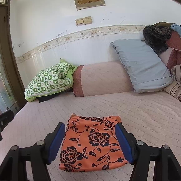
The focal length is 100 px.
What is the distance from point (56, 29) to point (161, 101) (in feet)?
3.994

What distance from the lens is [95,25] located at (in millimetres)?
845

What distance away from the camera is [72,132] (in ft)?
1.123

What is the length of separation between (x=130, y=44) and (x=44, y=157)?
0.942 meters

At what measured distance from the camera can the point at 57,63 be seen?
41.89 inches

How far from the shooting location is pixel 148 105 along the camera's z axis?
0.508 meters

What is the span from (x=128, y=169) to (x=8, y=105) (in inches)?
51.87

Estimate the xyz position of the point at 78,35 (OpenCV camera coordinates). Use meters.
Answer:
(-0.122, -0.599, 0.912)

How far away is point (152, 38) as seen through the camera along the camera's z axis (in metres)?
0.682

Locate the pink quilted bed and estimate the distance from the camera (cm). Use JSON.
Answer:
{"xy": [150, 116], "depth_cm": 42.2}

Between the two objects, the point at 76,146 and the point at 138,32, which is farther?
the point at 138,32

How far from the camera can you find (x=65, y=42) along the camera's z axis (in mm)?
957

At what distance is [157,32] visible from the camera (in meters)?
0.590

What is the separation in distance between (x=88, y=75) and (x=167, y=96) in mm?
653

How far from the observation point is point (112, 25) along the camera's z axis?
0.821 metres

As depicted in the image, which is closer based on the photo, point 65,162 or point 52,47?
point 65,162

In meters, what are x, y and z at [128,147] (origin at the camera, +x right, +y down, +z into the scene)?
(0.035, 0.050, 0.070)
